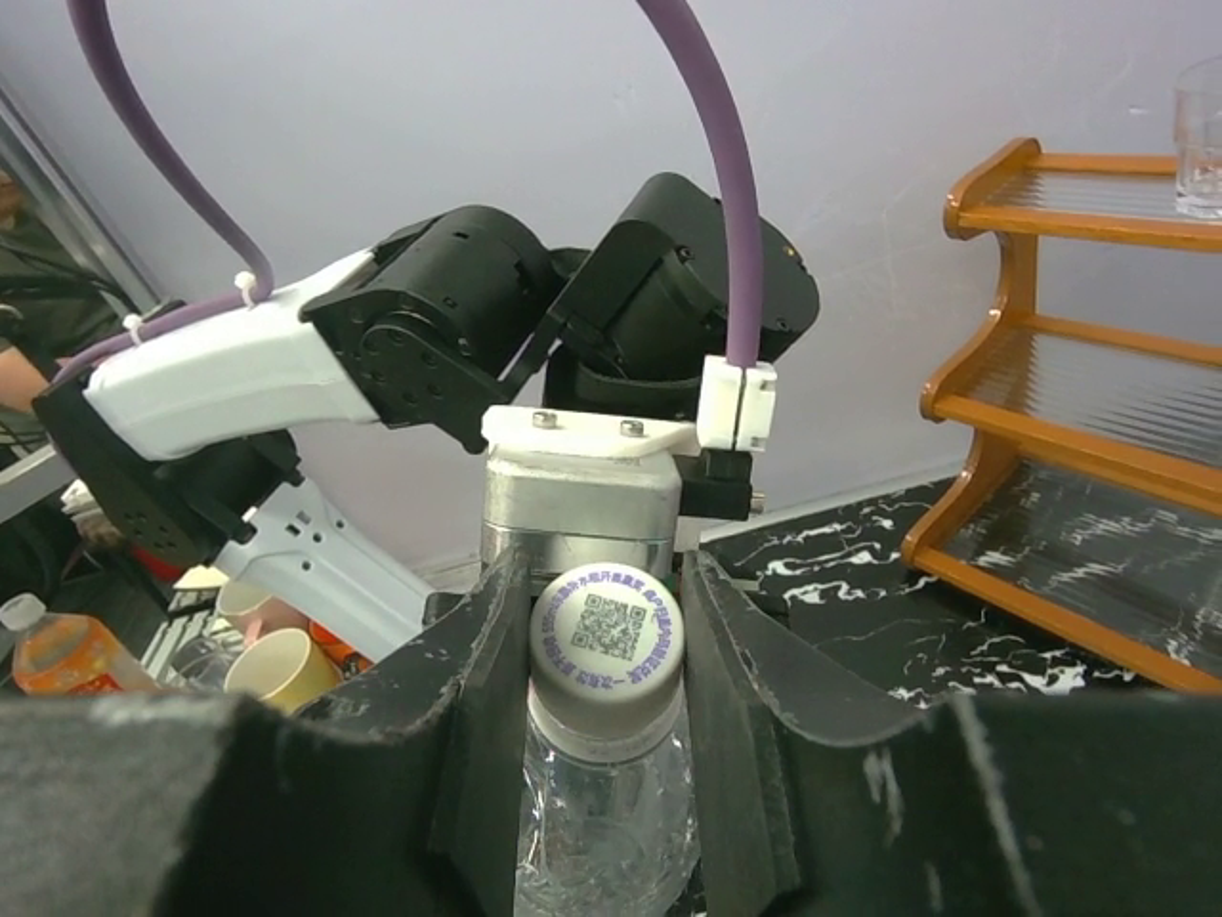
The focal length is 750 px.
is the rack @ (1100,415) farther from the camera than the bottle @ (617,667) or closer? one word please Farther.
Robot gripper fingers open to 3 centimetres: is the white cap @ (604,621) too wide to fit between them? No.
What depth direction, closer to the camera or farther from it, takes the white cap @ (604,621) to the rack @ (1100,415)? Farther.
To get to the rack @ (1100,415), must the white cap @ (604,621) move right or left in the picture? Right.
Which way, up or down in the image, would the white cap @ (604,621) have to slide to end up at the rack @ (1100,415)? Up.
Relative to the rack @ (1100,415), tell me if the bottle @ (617,667) is right or left in the image. Left.
Moving the bottle @ (617,667) toward the rack @ (1100,415): up or down, as seen in the picture? Up.
